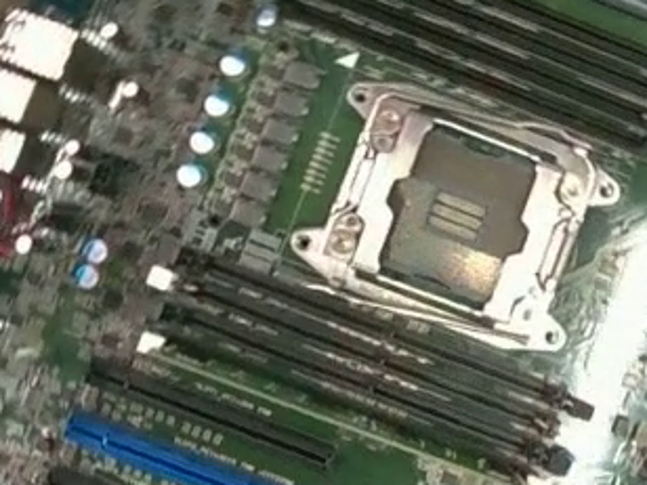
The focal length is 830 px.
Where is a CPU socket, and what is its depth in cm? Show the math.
Position in the image: (461, 206)
Edge pixels: (347, 173), (570, 254)
Size in pixels = sqrt((570 - 347)^2 + (254 - 173)^2) = 237 px
Actual size ≈ 8.4 cm
Distance from the camera = focal length * actual size / size in pixels = 830 * 8.4 / 237 = 29.4 cm
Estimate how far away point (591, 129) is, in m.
0.295
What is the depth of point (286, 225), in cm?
29.5
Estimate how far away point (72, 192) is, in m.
0.292
